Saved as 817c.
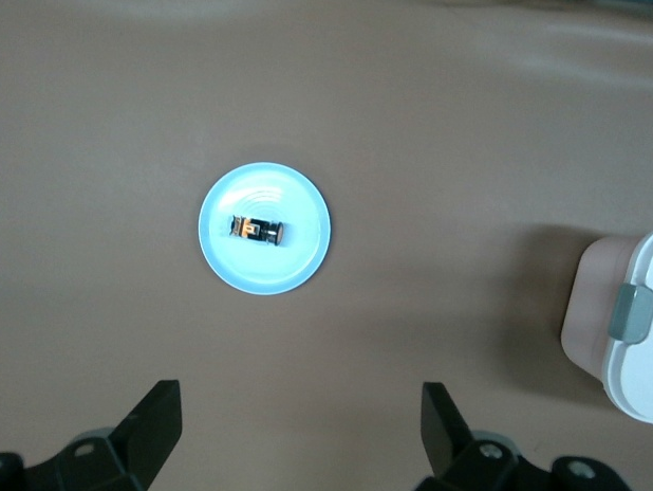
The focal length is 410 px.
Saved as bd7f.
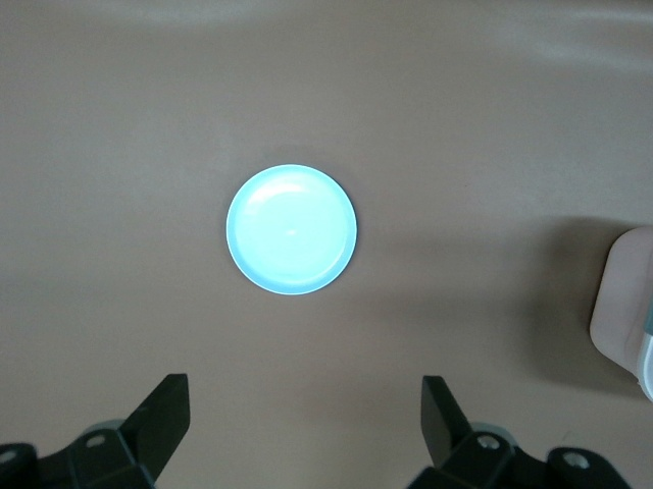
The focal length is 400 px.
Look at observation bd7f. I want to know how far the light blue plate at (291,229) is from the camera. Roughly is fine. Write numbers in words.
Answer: Five hundred seventy-seven millimetres.
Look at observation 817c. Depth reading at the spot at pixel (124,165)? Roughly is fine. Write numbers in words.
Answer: Five hundred ninety millimetres.
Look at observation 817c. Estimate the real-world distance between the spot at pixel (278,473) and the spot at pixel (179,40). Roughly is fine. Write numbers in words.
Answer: Six hundred fifty-three millimetres.
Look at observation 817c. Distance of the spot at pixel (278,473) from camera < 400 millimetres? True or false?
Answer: False.
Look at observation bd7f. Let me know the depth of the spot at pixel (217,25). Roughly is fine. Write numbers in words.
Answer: Five hundred fifty-four millimetres.
